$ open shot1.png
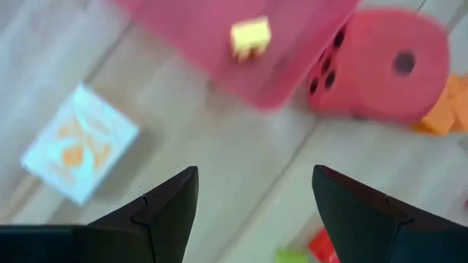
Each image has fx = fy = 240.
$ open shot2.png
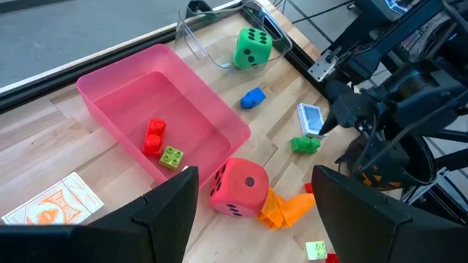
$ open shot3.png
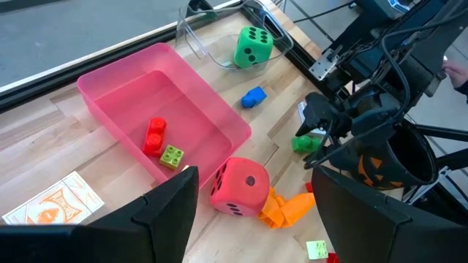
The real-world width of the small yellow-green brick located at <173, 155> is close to 1.3 inches.
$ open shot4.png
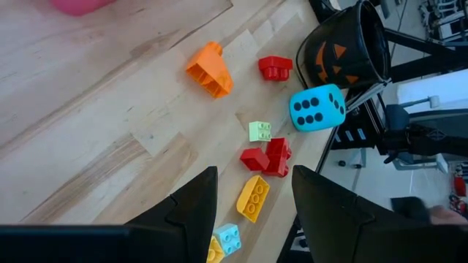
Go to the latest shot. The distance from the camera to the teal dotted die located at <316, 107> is 17.1 inches.
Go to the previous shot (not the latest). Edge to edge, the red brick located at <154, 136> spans 1.3 inches.
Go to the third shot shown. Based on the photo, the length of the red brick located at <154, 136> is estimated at 2.7 inches.
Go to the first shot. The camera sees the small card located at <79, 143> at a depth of 8.5 inches.
